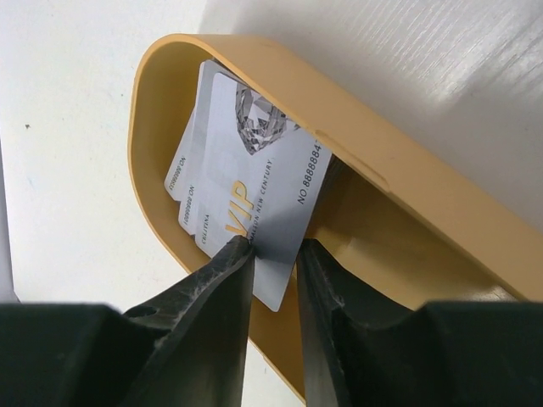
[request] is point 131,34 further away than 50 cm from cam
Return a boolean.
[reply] false
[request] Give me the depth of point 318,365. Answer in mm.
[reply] roughly 77 mm
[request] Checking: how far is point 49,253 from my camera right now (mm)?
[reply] roughly 476 mm
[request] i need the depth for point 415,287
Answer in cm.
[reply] roughly 14.3 cm
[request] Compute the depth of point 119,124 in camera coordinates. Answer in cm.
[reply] roughly 25.5 cm
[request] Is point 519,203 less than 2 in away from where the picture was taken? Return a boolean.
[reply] false
